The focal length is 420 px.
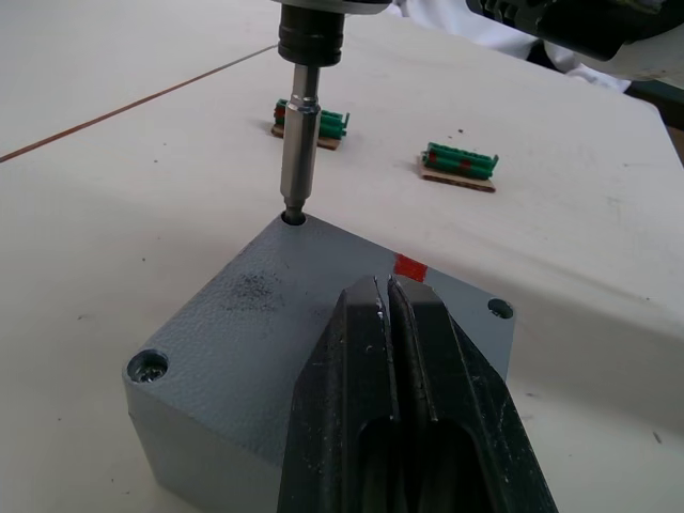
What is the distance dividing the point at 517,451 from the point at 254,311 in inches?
2.64

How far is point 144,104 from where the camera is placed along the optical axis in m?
0.258

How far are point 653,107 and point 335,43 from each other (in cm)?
60.3

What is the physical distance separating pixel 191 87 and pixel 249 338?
24.6 centimetres

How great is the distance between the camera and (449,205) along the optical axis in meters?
0.257

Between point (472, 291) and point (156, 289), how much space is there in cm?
11.8

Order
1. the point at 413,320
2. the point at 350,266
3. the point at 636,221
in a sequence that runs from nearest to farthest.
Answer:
the point at 413,320, the point at 350,266, the point at 636,221

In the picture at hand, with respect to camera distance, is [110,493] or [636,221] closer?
[110,493]

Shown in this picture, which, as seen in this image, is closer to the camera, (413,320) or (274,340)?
(413,320)

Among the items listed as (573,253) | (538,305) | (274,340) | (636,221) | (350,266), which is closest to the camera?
(274,340)

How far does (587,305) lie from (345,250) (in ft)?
0.524

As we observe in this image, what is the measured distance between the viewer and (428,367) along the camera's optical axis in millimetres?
64

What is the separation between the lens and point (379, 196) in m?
0.247

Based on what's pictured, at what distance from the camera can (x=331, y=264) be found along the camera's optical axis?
4.80 inches

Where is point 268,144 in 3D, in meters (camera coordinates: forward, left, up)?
(0.257, 0.044, 0.067)

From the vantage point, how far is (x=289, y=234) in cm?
12.7

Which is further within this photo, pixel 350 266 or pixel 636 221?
pixel 636 221

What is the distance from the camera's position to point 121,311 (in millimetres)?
153

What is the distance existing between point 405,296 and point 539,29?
82 millimetres

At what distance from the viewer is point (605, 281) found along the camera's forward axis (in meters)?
0.238

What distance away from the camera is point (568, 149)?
36.6cm

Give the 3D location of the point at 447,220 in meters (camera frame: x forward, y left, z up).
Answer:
(0.245, -0.062, 0.019)

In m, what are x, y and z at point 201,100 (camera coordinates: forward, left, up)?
(0.277, 0.093, 0.101)
